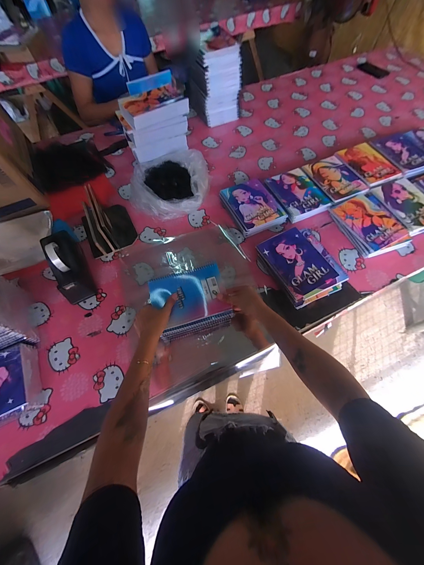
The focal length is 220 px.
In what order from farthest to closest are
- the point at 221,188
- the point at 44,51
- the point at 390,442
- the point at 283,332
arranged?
the point at 44,51 > the point at 221,188 > the point at 283,332 > the point at 390,442

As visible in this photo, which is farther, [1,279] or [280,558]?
[1,279]

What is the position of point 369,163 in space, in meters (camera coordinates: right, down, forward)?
(0.603, -0.456, 0.846)

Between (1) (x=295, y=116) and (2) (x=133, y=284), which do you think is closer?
(2) (x=133, y=284)

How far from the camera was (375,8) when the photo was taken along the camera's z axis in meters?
1.461

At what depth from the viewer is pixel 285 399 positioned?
1351mm

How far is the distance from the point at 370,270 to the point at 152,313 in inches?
26.14

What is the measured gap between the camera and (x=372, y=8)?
4.836 feet

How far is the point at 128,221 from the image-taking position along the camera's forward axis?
0.789 metres

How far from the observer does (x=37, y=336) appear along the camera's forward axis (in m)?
0.610

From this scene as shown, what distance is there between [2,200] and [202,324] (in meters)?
0.807

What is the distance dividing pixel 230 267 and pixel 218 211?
0.243m

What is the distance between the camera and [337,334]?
1.497 metres

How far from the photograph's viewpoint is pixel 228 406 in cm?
129.4

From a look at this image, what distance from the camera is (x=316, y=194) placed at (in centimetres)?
77.6

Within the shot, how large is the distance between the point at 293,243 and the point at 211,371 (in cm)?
44.3

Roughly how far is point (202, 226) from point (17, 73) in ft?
6.243

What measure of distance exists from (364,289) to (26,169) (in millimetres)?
1193

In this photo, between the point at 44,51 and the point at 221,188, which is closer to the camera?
the point at 221,188

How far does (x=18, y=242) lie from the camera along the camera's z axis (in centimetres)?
89.1

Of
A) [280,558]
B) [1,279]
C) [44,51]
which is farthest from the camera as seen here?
[44,51]

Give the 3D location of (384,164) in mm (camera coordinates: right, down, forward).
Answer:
(657, -448, 842)

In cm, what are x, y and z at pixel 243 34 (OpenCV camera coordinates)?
(27.2, -215.0, 191.4)
